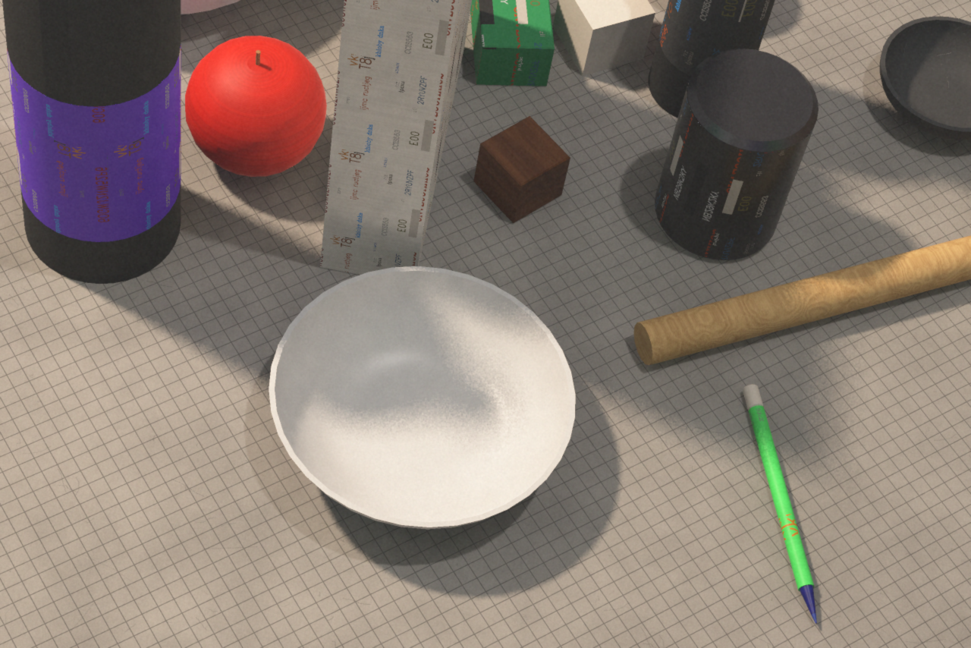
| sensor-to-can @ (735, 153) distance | 119.7 cm |
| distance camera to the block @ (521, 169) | 125.4 cm |
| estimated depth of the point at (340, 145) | 115.2 cm |
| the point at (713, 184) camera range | 122.4 cm |
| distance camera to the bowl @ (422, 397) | 120.0 cm |
